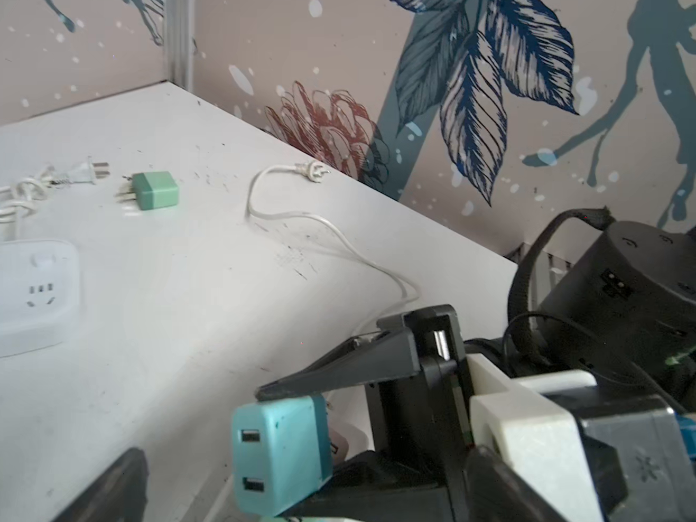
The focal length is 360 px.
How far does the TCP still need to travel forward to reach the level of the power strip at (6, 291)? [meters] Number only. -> 0.188
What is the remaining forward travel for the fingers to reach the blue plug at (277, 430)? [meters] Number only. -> 0.044
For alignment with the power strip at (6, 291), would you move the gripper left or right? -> left
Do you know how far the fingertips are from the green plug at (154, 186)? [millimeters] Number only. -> 403
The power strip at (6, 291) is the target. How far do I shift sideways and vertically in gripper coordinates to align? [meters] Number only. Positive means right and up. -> (-0.239, -0.064)
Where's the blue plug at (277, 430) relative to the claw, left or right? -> left
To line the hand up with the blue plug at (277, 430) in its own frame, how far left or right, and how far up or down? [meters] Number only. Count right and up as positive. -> (-0.010, -0.041)
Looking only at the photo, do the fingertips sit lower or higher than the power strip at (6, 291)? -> lower
